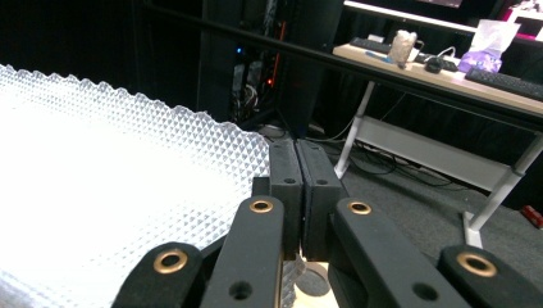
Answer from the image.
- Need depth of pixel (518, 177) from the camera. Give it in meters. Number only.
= 1.211
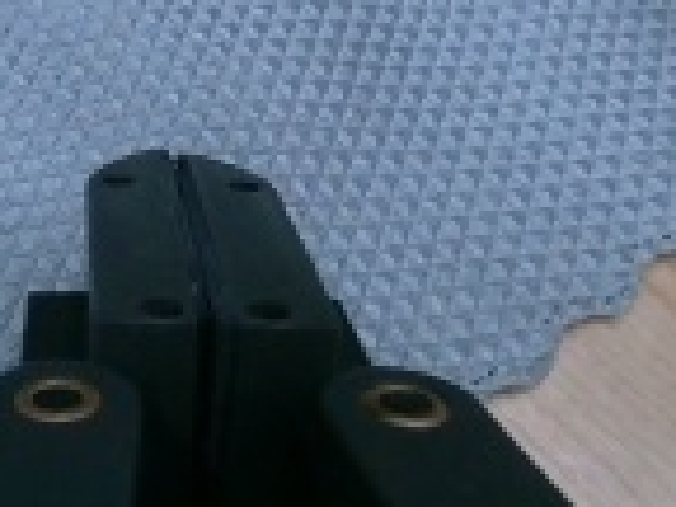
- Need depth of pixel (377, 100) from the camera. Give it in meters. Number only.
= 0.120
